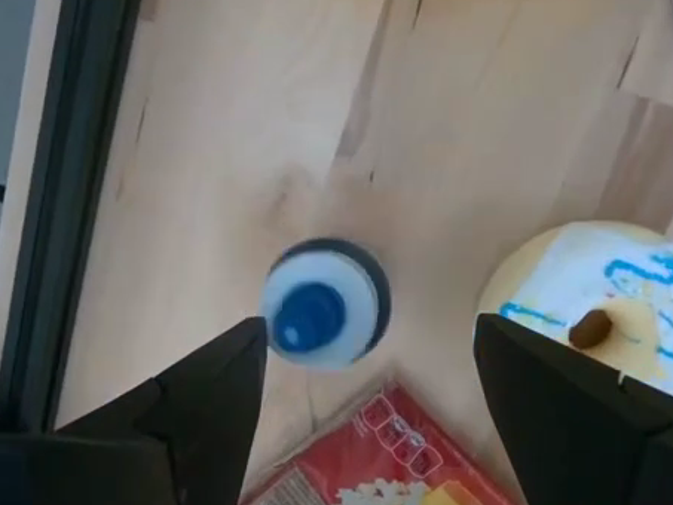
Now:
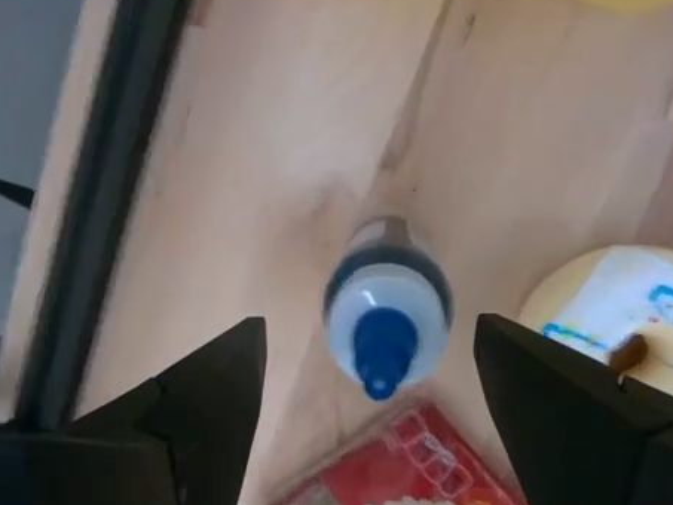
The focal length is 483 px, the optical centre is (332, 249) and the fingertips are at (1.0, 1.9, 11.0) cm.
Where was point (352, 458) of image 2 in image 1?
[324, 443]
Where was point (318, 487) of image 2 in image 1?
[293, 474]
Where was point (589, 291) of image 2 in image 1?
[544, 270]
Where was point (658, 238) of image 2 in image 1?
[619, 211]
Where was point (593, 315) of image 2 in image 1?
[549, 293]
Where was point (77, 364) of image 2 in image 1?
[56, 363]
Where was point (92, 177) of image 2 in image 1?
[52, 176]
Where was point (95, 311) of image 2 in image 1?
[70, 309]
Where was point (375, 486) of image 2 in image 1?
[347, 470]
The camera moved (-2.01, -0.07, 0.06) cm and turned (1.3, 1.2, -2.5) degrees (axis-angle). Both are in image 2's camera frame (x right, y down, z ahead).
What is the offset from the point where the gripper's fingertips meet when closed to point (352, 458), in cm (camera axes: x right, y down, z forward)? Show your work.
In image 1: (324, 443)
Lens distortion: small
With the camera's turn undone = (324, 443) rotated by (-1.3, -1.2, 2.5) degrees = (305, 455)
Shift in x = 305 - 352 = -47 px
Pixels from centre = 305 - 332 = -27 px
Depth = (focal length · move right - pixels from centre · move ahead) / shift = (483 · (-2.01) - (-27) · 0.06) / (-47) = (-970.83 - (-1.62)) / (-47) = -969.21 / (-47) = 20.6 cm
Right of the camera = (x - centre x) · depth / focal length = (352 - 332) · 20.6 / 483 = 0.9 cm
Down from the camera = (y - centre y) · depth / focal length = (458 - 249) · 20.6 / 483 = 8.9 cm
From the fingertips = (right, down, depth) - fingertips = (0.9, 8.9, 20.6) - (1.0, 1.9, 11.0) = (-0.1, 7.0, 9.6) cm
Would the fingertips close on that exact spot? no
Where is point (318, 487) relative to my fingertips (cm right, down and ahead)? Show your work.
In image 1: (293, 474)
Lens distortion: small
With the camera's turn undone = (293, 474) rotated by (-1.3, -1.2, 2.5) degrees = (272, 486)
Shift in x = 272 - 318 = -46 px
Pixels from centre = 272 - 332 = -60 px
Depth = (focal length · move right - pixels from centre · move ahead) / shift = (483 · (-2.01) - (-60) · 0.06) / (-46) = (-970.83 - (-3.6)) / (-46) = -967.23 / (-46) = 21.0 cm
Right of the camera = (x - centre x) · depth / focal length = (318 - 332) · 21.0 / 483 = -0.6 cm
Down from the camera = (y - centre y) · depth / focal length = (487 - 249) · 21.0 / 483 = 10.3 cm
From the fingertips = (right, down, depth) - fingertips = (-0.6, 10.3, 21.0) - (1.0, 1.9, 11.0) = (-1.6, 8.4, 10.0) cm
Would the fingertips close on that exact spot? no
